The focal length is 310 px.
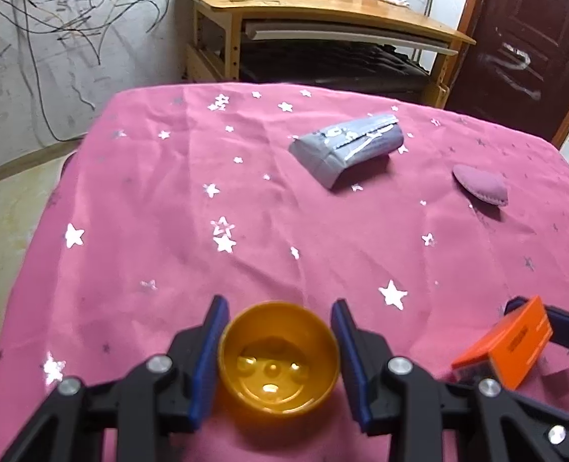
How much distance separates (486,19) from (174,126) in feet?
6.68

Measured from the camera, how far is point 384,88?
3.646 ft

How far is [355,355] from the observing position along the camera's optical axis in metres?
0.09

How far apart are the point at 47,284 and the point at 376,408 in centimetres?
15.1

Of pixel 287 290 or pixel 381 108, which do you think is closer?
pixel 287 290

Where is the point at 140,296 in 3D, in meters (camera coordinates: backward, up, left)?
(-0.125, -0.029, 0.064)

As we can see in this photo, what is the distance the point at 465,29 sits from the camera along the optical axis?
133.9 centimetres

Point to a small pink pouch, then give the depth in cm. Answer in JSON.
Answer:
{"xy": [481, 183], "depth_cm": 19.9}

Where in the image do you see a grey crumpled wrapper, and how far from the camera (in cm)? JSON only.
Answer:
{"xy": [347, 147], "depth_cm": 18.6}

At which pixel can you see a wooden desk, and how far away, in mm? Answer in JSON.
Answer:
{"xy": [325, 14], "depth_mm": 727}

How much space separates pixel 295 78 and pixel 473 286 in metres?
0.95

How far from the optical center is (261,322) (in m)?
0.11

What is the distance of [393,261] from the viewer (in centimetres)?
15.6

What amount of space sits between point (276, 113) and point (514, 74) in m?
1.85

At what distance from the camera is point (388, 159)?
0.22 meters

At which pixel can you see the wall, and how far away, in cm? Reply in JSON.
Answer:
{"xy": [74, 14], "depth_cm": 81.2}

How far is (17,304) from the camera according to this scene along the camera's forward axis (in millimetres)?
108

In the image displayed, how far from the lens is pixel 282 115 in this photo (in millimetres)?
233

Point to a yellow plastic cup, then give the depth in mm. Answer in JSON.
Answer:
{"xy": [278, 365], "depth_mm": 107}

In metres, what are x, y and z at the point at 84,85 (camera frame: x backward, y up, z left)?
(-1.088, 0.674, 0.913)

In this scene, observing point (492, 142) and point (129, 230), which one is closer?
point (129, 230)

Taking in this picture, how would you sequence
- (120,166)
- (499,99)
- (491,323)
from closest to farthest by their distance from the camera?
(491,323)
(120,166)
(499,99)

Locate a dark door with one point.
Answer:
(546, 19)
